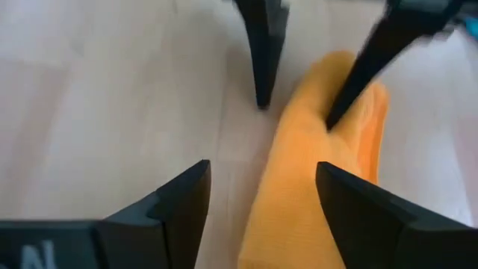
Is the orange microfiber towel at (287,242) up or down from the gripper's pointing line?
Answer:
It's down in the gripper's frame.
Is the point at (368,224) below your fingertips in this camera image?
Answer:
Yes.
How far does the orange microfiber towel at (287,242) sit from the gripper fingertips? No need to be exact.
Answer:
Close to 0.05 m.
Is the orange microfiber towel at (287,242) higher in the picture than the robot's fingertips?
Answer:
No.
